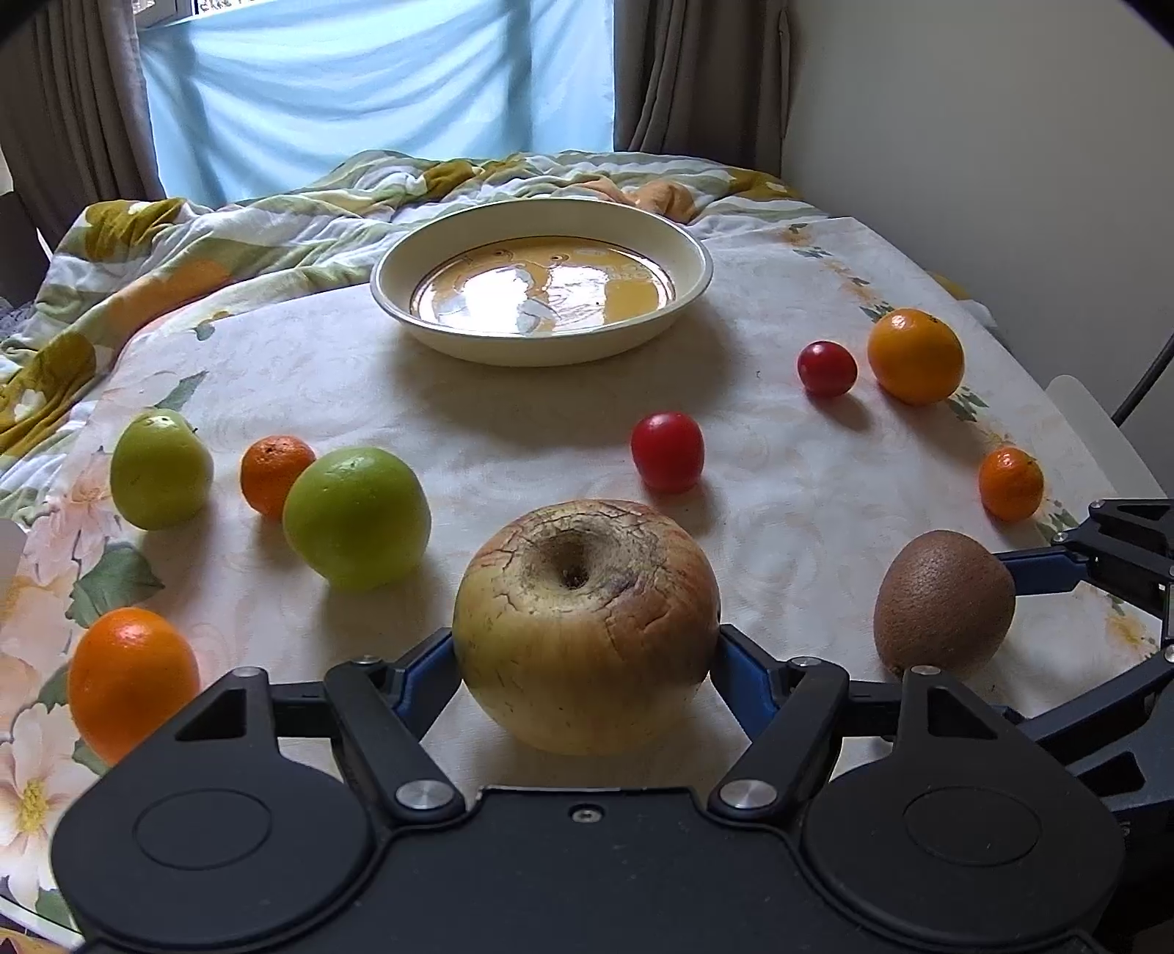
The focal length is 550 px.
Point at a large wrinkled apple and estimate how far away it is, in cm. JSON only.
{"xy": [588, 624], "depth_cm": 11.3}
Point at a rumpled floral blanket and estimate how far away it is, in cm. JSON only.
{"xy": [184, 243], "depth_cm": 64.1}
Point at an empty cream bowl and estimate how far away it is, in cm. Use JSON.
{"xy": [541, 283], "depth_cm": 31.5}
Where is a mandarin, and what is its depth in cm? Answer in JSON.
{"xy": [1011, 483], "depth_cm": 19.9}
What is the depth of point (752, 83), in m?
1.053
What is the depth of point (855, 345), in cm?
29.7
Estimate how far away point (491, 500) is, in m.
0.216
